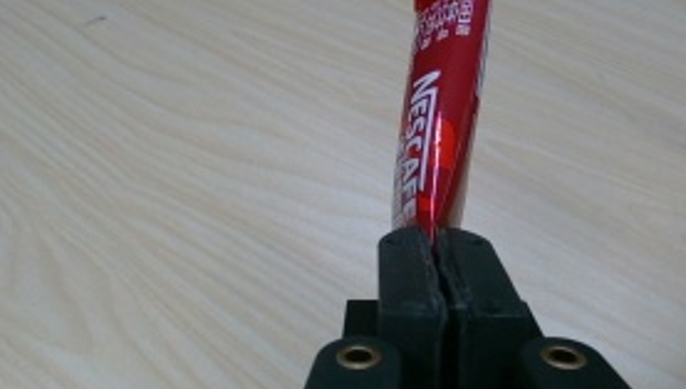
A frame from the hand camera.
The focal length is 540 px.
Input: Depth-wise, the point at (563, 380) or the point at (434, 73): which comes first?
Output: point at (563, 380)
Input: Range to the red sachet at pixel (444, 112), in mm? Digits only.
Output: 115
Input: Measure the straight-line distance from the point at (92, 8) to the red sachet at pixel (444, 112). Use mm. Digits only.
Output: 342
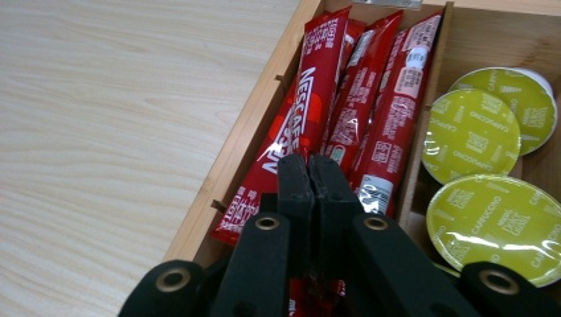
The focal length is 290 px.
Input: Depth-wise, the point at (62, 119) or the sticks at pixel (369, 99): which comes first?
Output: sticks at pixel (369, 99)
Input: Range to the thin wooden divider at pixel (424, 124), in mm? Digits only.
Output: 123
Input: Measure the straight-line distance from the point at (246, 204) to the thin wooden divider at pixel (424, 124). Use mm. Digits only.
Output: 82
